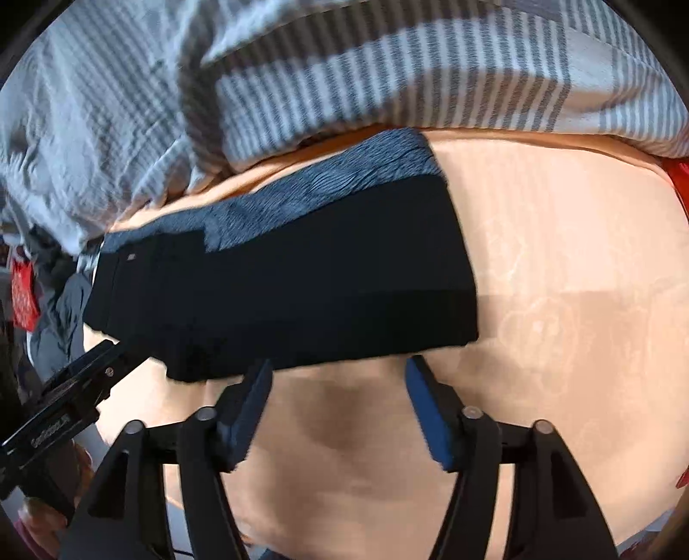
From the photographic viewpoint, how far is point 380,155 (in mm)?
168

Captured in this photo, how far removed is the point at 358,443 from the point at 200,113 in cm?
32.2

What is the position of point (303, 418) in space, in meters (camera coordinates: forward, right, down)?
(0.191, -0.028, 0.098)

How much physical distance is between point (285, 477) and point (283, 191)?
9.56 inches

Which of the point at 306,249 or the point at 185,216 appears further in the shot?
the point at 185,216

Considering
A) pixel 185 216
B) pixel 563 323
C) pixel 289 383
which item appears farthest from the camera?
pixel 185 216

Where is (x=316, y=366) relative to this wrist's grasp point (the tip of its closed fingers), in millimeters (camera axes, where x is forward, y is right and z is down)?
(58, -18, 17)

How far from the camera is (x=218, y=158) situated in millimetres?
256

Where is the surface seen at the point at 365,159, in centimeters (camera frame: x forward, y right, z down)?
(17.1, 1.8, -9.5)

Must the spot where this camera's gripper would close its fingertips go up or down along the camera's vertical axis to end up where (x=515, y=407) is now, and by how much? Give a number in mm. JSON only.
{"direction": "down", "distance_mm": 38}

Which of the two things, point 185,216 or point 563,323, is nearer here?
point 563,323

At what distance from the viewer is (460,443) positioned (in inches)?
2.48

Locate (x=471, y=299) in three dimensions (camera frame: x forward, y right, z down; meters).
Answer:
(0.141, 0.076, 0.004)

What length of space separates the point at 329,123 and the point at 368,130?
1.59 inches

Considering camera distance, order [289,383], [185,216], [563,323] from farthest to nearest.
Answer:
[185,216] > [289,383] > [563,323]

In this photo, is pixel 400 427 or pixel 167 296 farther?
pixel 167 296

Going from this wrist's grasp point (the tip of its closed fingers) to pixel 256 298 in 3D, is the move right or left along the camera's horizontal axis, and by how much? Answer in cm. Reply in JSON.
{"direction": "left", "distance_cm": 6.6}

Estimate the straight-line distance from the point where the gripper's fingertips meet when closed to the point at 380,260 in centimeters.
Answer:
6.7

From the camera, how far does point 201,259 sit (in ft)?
0.816

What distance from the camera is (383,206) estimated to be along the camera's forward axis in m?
0.161

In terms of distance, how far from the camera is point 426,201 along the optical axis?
0.155m

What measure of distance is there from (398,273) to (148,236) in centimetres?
34.8

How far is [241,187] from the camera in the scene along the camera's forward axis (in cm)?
27.1

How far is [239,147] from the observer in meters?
0.235

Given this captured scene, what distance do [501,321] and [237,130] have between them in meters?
0.283

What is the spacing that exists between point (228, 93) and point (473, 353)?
0.284 m

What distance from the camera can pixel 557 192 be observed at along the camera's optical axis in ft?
0.482
